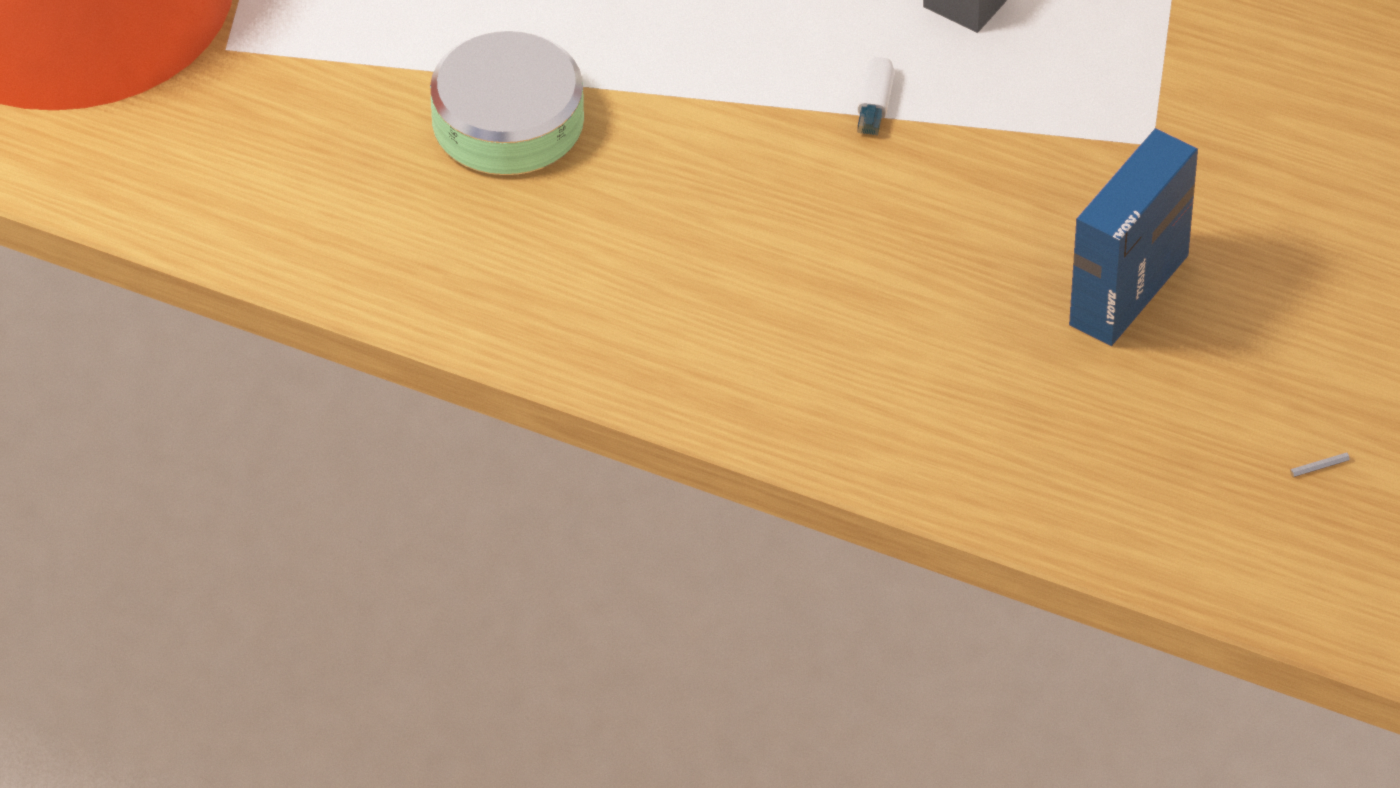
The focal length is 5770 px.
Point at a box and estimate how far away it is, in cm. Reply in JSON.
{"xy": [1132, 236], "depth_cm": 306.9}
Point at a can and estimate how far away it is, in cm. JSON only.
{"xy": [507, 102], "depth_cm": 319.2}
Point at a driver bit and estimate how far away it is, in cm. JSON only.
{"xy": [1319, 464], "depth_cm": 306.2}
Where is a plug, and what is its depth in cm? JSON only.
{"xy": [874, 94], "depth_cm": 322.6}
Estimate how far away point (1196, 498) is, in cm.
305.3
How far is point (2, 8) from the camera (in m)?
3.176
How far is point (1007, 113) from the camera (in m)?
3.233
